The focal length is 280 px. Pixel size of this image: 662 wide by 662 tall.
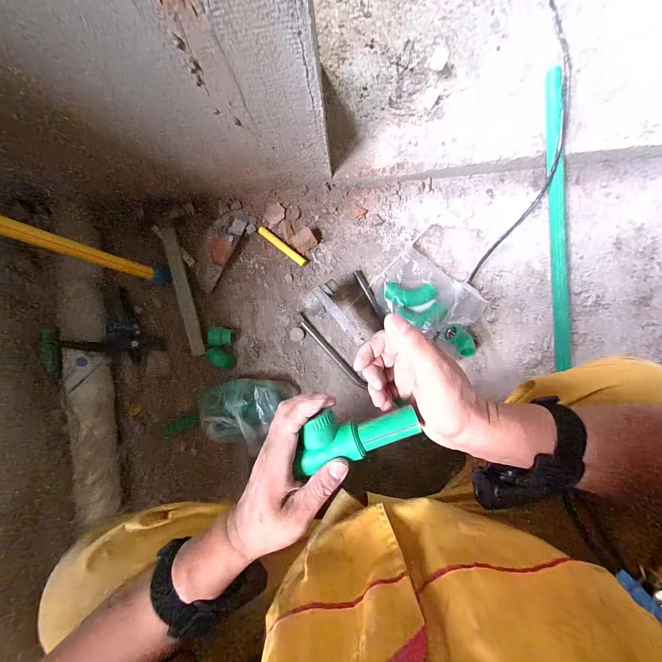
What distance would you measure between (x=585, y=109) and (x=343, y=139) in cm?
45.1

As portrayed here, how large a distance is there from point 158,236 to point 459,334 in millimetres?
650

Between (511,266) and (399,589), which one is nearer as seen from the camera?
(399,589)

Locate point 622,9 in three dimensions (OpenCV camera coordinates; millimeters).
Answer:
(545, -603, 521)

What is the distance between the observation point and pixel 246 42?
0.981 feet

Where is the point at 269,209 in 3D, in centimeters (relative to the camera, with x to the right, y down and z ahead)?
(-13.5, -26.4, 60.6)

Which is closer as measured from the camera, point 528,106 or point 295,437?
point 295,437

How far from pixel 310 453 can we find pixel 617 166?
2.560 feet

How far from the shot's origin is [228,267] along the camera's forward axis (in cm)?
61.9

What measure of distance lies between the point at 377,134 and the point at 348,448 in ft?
1.90

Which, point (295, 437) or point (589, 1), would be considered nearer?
point (295, 437)

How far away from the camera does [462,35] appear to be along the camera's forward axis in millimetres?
533

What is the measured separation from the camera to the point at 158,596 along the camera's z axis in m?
0.24

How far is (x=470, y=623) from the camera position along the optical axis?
6.48 inches

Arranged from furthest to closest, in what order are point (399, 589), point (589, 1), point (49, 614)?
point (589, 1) > point (49, 614) > point (399, 589)

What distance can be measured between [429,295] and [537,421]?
378 millimetres

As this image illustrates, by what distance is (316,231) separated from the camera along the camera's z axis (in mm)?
608

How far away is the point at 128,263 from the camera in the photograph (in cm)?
55.5

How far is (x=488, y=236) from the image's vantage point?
22.84 inches

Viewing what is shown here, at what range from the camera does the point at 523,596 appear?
0.554 feet

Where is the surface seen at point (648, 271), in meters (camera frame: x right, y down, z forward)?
(0.636, -0.119, 0.558)

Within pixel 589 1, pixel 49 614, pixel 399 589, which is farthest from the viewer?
pixel 589 1

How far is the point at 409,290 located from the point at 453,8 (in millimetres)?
542
